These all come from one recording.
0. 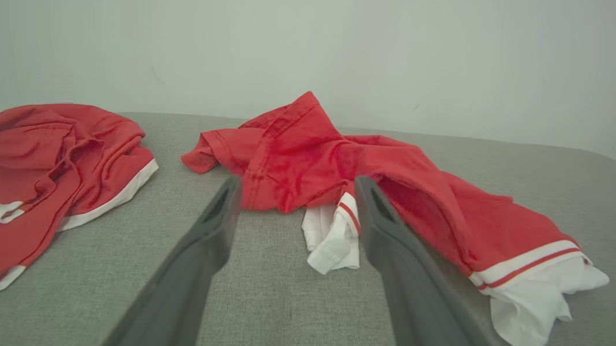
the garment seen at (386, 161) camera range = 24 centimeters
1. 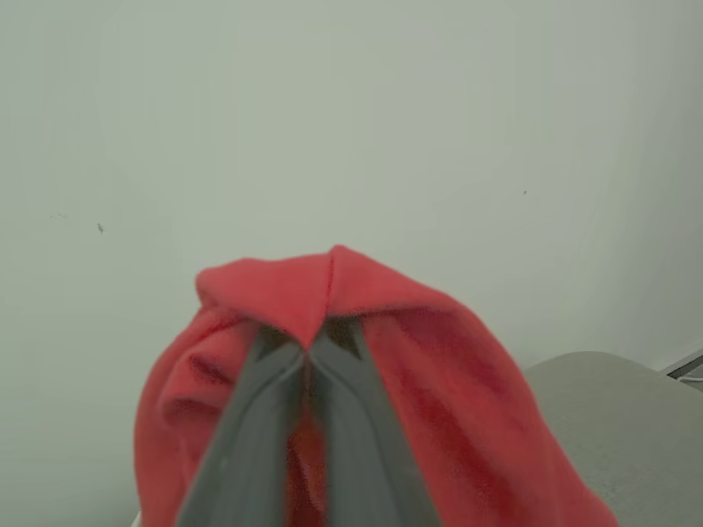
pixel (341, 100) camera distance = 50 centimeters
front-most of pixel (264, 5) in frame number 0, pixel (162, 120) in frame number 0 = pixel (162, 120) in frame number 0
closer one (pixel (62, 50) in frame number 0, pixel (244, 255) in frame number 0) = pixel (244, 255) in frame number 0
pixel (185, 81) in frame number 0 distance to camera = 56 centimeters
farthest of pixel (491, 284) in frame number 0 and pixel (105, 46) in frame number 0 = pixel (105, 46) in frame number 0
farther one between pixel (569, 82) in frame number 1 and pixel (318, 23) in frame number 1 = pixel (569, 82) in frame number 1
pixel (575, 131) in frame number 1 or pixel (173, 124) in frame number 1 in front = pixel (173, 124) in frame number 1
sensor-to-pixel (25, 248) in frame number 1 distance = 39 centimeters
